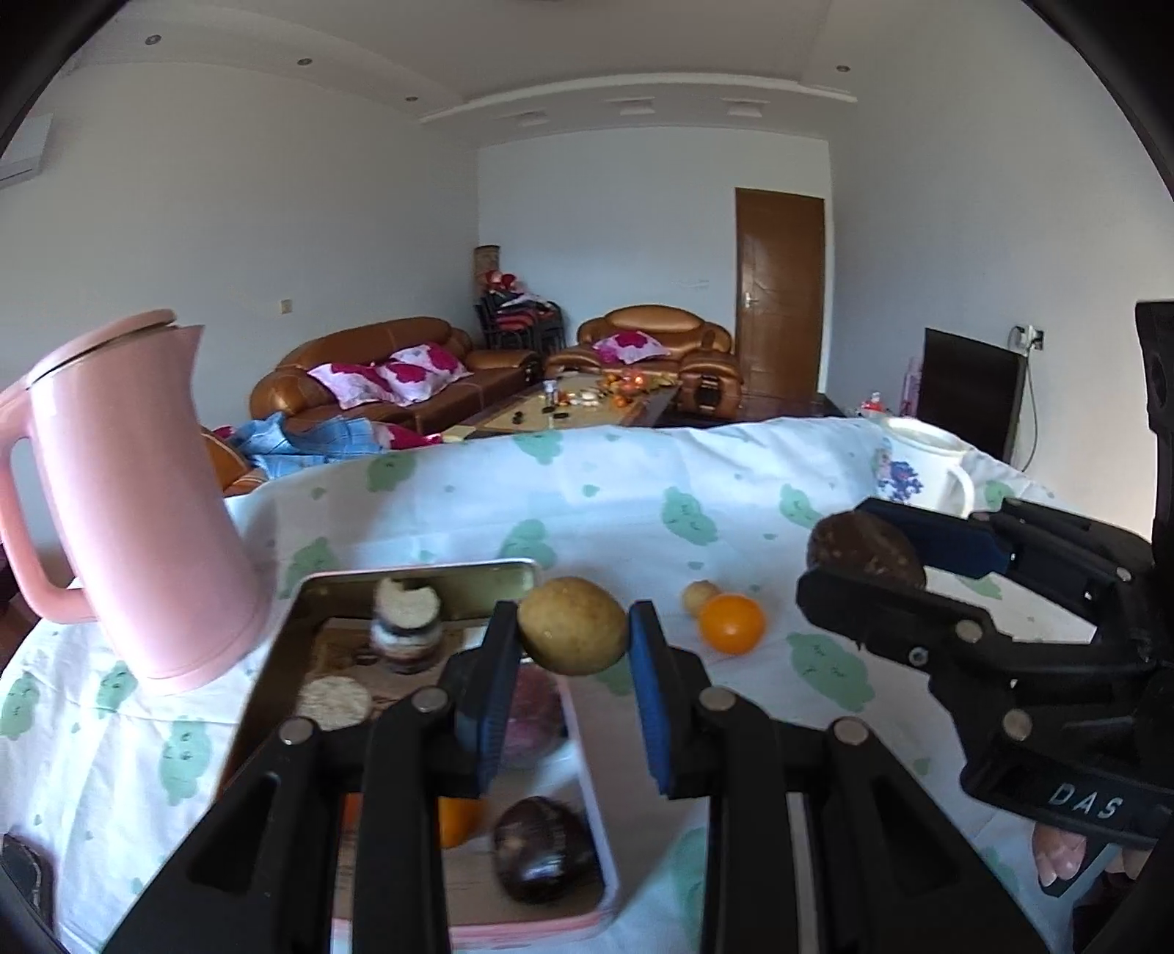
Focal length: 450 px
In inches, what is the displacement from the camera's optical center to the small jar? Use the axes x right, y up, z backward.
(-3.5, -2.6, -8.7)
